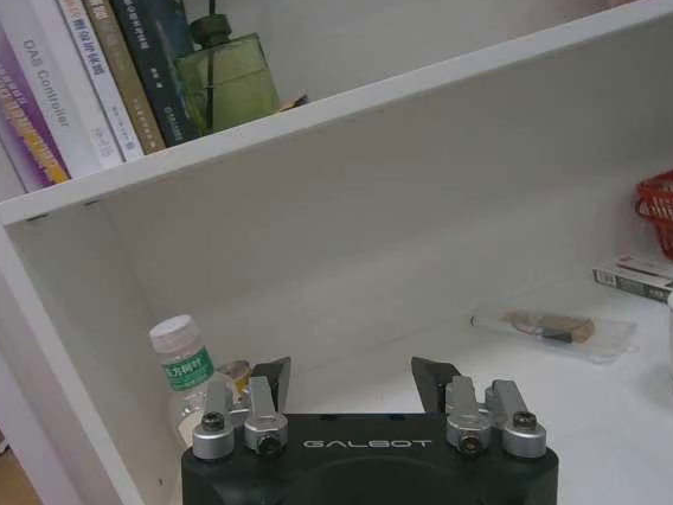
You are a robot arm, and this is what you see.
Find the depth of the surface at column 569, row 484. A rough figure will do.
0.36 meters
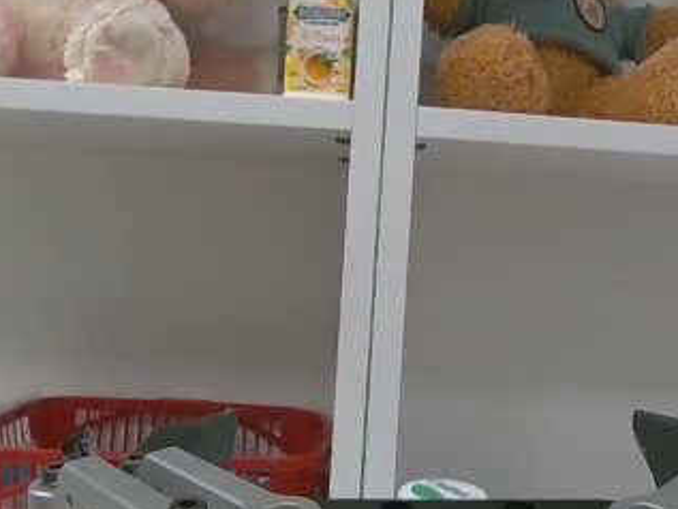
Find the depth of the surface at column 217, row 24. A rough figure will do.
0.70 meters
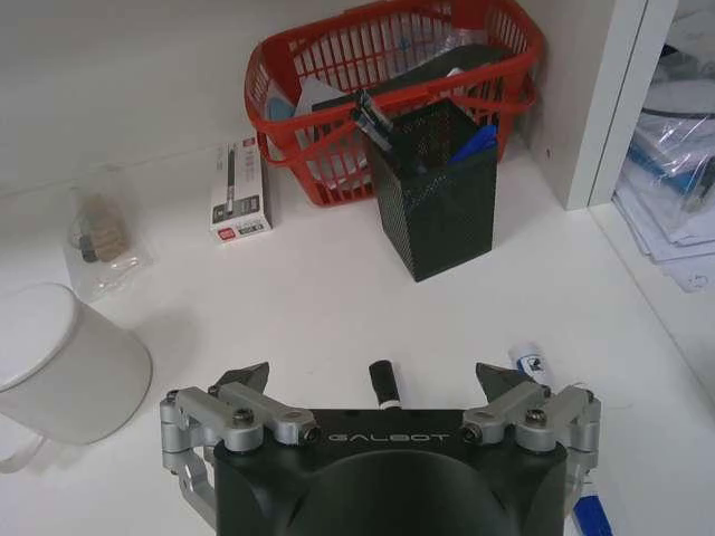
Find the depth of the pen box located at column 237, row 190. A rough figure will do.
0.46 meters
